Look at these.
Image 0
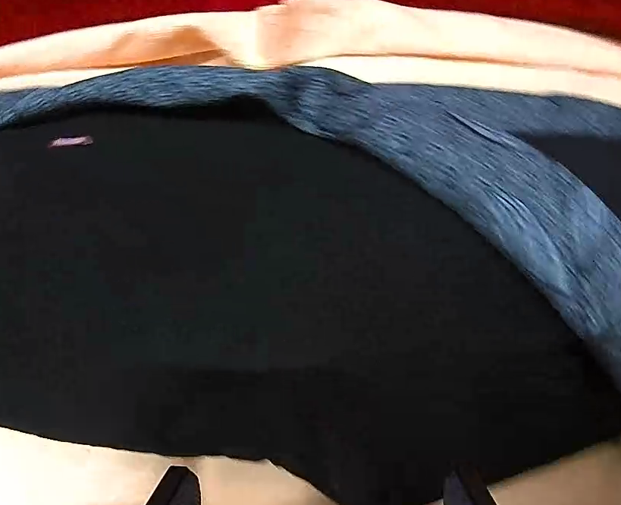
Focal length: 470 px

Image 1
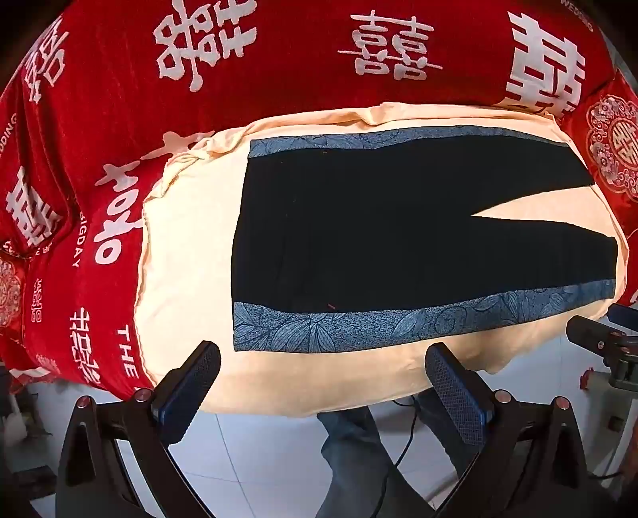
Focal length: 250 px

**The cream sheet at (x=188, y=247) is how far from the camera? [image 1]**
14.1 inches.

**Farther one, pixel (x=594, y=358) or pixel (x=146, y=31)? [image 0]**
Pixel (x=146, y=31).

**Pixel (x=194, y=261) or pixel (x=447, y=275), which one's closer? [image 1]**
Pixel (x=447, y=275).

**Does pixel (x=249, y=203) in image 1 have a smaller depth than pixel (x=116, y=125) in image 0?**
No.

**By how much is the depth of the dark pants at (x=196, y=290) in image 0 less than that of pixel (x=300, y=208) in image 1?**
6.7 inches.

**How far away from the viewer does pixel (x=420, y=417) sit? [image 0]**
5.9 inches.

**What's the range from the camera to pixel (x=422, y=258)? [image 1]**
11.7 inches.

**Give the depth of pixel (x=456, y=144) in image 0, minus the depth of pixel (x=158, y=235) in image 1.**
-7.7 inches.

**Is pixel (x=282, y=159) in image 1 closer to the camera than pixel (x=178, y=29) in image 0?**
No.

